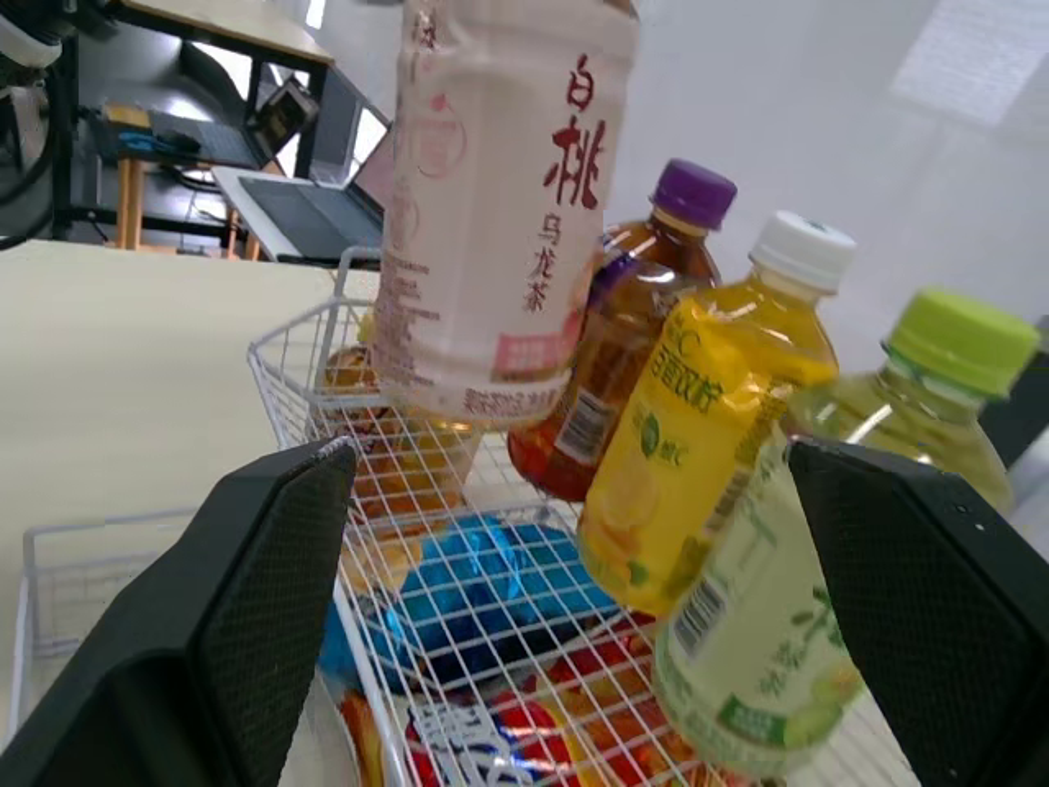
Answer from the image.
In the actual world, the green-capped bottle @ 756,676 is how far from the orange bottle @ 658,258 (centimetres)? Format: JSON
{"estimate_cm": 15.6}
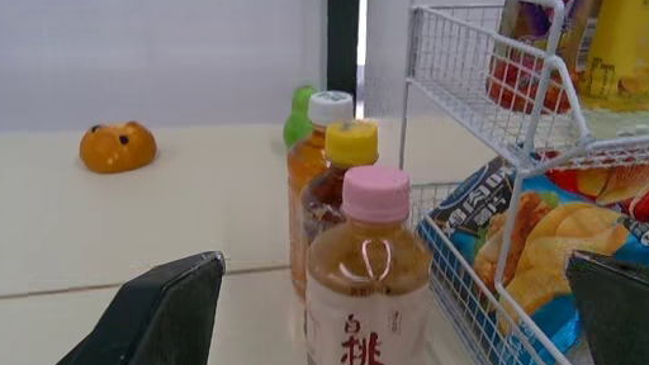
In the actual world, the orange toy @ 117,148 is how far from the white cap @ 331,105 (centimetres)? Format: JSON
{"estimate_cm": 35.8}
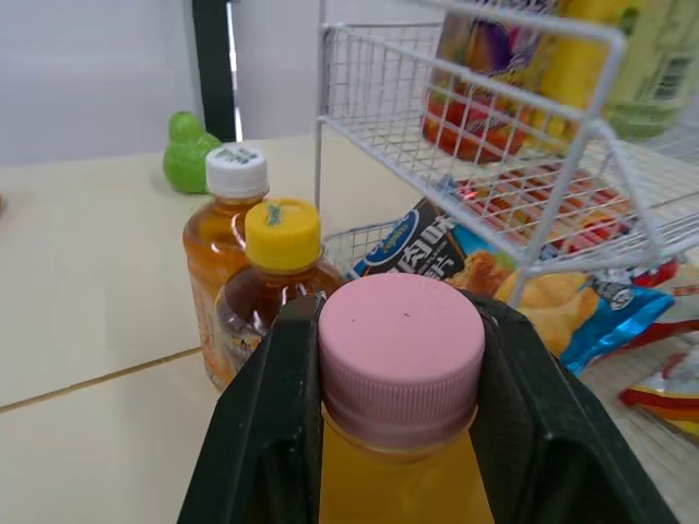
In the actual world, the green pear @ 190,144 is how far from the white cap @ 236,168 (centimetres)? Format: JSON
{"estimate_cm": 30.6}
